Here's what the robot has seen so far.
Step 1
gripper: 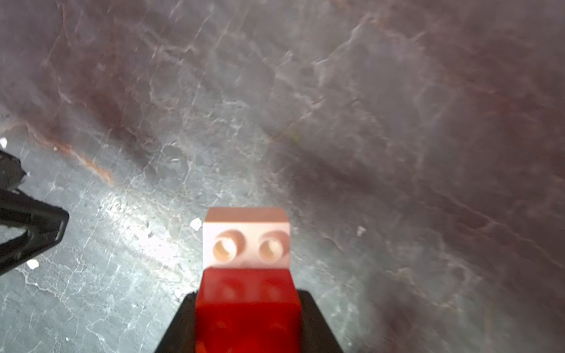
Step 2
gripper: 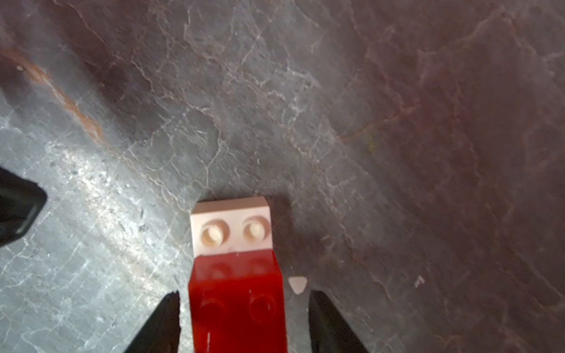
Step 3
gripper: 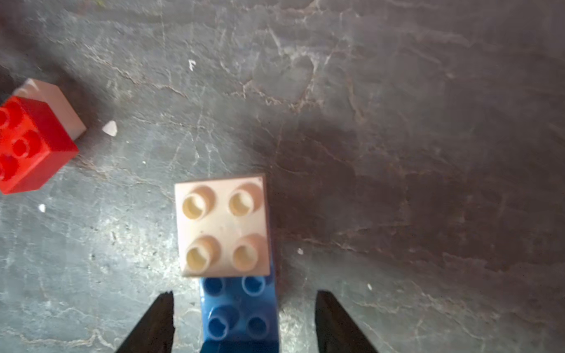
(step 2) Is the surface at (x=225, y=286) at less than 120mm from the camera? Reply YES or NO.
YES.
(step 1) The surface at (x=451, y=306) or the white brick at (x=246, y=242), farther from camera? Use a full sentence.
Of the surface at (x=451, y=306) and the white brick at (x=246, y=242), the one with the larger depth is the surface at (x=451, y=306).
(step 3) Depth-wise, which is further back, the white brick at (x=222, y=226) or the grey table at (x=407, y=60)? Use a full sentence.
Looking at the white brick at (x=222, y=226) and the grey table at (x=407, y=60), the one further back is the grey table.
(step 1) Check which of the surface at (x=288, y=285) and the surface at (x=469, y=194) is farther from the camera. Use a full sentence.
Comparing the surface at (x=288, y=285) with the surface at (x=469, y=194), the object at greater depth is the surface at (x=469, y=194).
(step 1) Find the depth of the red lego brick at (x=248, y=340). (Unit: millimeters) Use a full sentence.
The range from the camera to the red lego brick at (x=248, y=340) is 84mm.
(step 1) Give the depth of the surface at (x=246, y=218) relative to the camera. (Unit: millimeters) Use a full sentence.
The distance between the camera and the surface at (x=246, y=218) comes out to 104mm.
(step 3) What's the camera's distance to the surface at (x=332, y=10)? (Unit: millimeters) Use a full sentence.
The depth at the surface at (x=332, y=10) is 147mm.
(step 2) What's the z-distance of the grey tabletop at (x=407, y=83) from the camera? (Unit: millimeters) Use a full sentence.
The photo places the grey tabletop at (x=407, y=83) at a depth of 136mm.
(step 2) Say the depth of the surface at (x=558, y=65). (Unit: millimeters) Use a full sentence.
The camera sees the surface at (x=558, y=65) at a depth of 150mm.
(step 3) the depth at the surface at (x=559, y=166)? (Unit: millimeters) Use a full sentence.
The z-distance from the camera to the surface at (x=559, y=166) is 156mm.
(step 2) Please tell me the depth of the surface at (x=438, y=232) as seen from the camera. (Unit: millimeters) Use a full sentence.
The camera sees the surface at (x=438, y=232) at a depth of 150mm.
